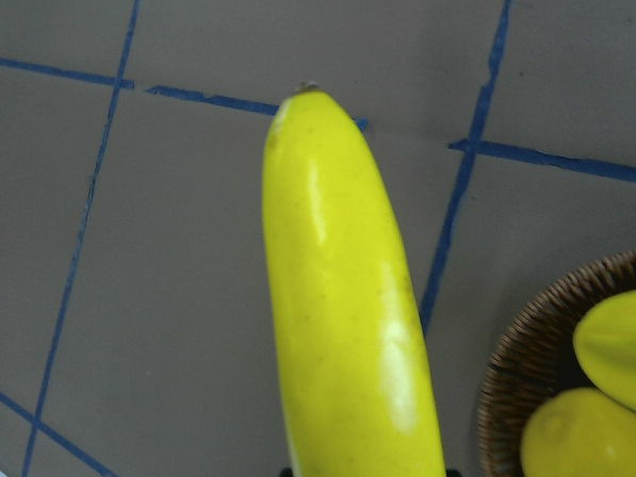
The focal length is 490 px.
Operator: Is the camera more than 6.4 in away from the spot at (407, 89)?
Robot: Yes
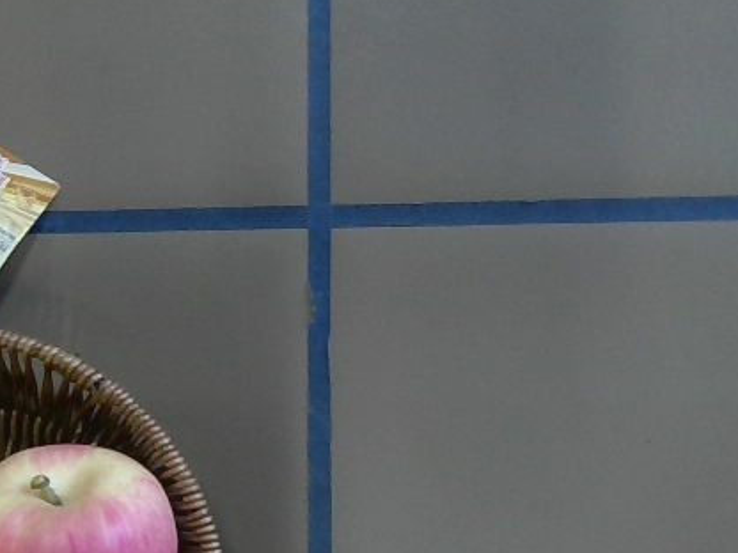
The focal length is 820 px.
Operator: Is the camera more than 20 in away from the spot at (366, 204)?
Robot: No
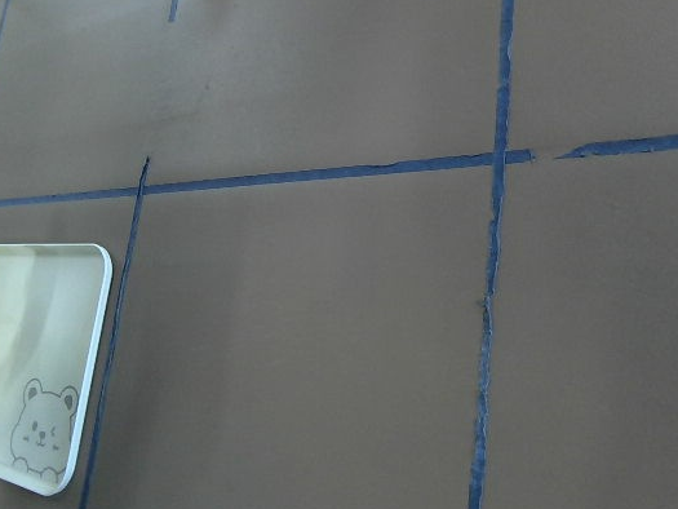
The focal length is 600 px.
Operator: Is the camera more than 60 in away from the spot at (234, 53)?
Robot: No
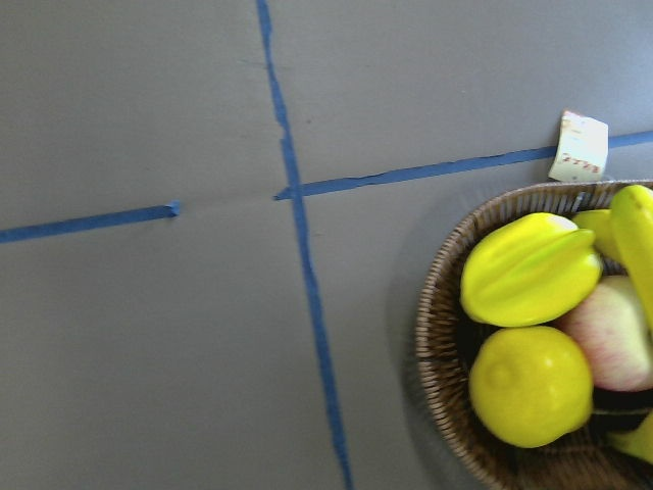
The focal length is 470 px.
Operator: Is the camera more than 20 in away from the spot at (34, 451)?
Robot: No
